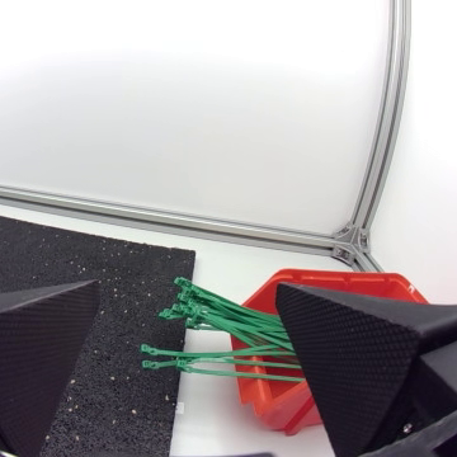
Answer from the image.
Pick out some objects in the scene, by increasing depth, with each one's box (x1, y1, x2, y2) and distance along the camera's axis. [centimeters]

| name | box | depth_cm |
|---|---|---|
| red plastic bin | [231, 269, 427, 435] | 18.9 |
| green cable tie | [140, 344, 295, 358] | 25.8 |

